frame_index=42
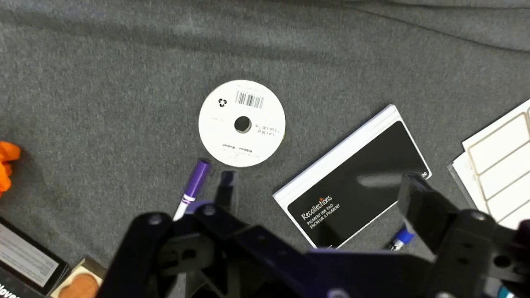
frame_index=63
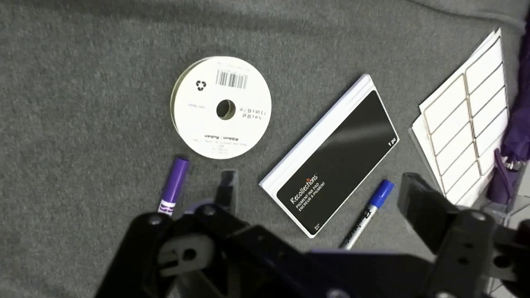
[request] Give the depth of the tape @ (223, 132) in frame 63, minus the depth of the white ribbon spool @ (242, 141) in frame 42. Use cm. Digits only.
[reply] -5.2
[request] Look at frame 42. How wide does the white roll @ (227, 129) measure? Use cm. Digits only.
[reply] 10.1
